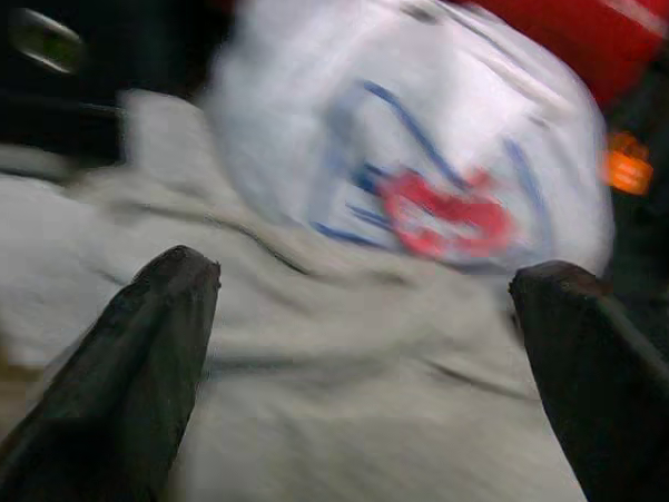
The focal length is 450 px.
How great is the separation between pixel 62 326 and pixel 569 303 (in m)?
0.20

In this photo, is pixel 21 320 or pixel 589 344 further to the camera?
pixel 21 320

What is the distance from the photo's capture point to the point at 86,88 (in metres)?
0.24

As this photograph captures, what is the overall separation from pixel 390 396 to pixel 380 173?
0.14m

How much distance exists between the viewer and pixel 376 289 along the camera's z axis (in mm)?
247

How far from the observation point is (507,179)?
29.9cm

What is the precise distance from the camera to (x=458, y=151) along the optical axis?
11.25 inches

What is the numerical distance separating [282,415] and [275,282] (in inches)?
2.36

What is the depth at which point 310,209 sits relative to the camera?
0.931 ft

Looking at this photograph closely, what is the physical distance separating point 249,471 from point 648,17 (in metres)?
0.41

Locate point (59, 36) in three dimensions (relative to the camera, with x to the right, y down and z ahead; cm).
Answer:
(-14.1, -11.0, 23.1)

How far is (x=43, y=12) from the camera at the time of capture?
22.5 cm

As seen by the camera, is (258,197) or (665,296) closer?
(258,197)

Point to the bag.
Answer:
[417, 169]

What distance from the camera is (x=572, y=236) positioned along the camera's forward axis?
319mm

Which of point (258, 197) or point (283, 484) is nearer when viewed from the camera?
point (283, 484)

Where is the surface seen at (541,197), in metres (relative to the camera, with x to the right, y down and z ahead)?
(0.139, -0.036, 0.309)

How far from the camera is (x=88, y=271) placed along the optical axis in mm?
190
